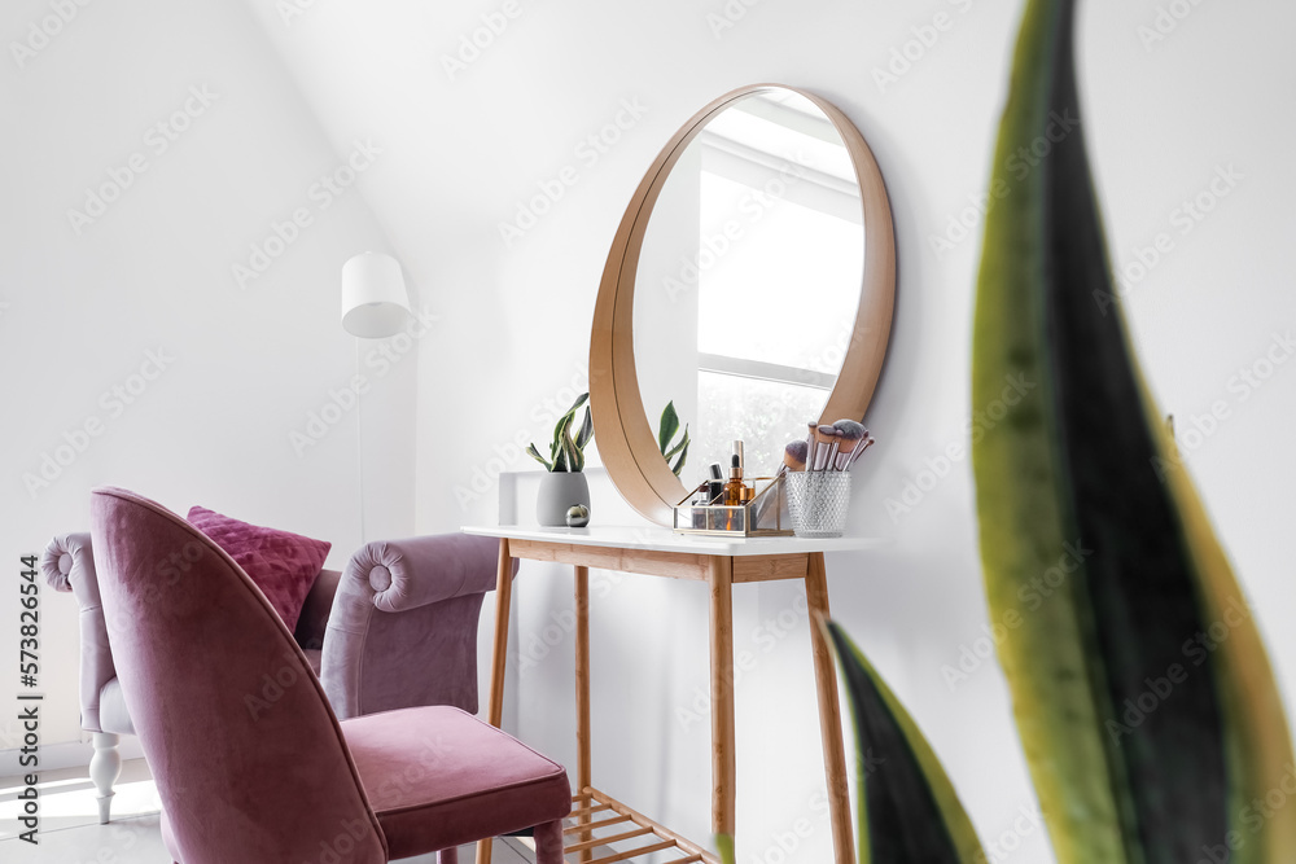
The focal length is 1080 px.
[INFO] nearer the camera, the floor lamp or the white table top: The white table top.
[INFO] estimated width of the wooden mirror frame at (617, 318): 0.8 m.
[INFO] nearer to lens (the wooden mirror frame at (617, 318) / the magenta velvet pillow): The wooden mirror frame.
